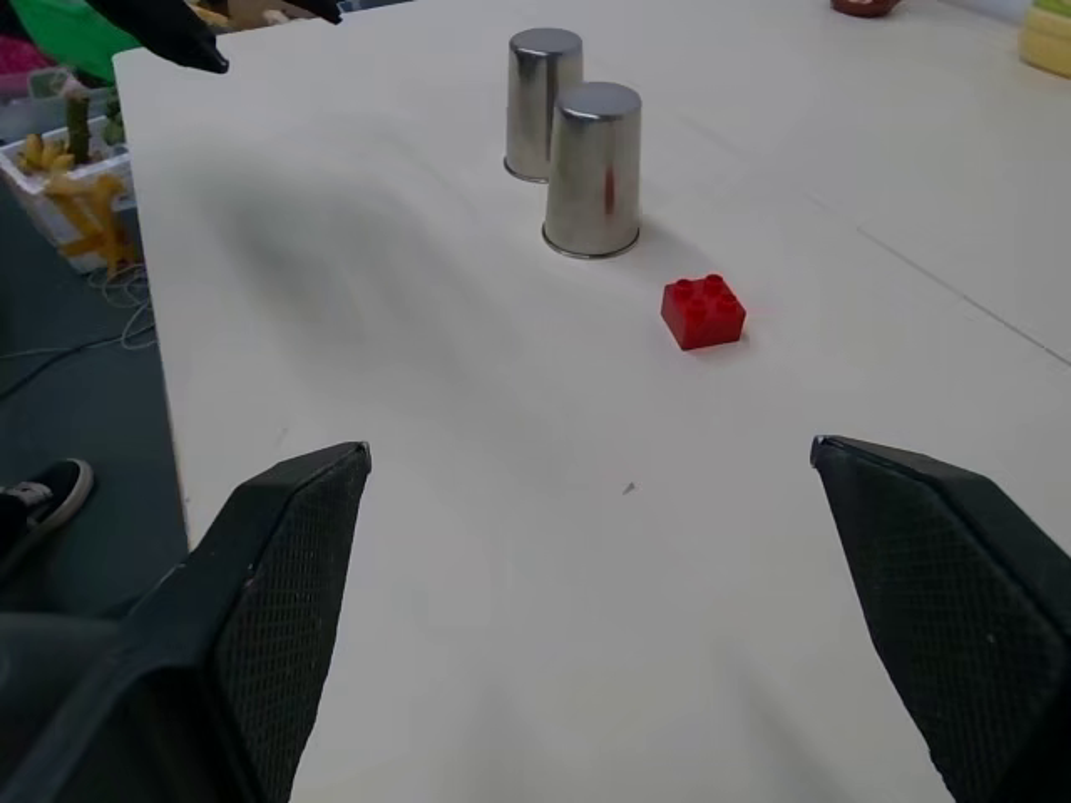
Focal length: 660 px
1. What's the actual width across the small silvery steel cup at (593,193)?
That'd be about 4.8 centimetres.
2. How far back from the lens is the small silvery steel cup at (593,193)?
Close to 35.4 centimetres.
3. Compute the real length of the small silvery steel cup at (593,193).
9.3 centimetres, roughly.
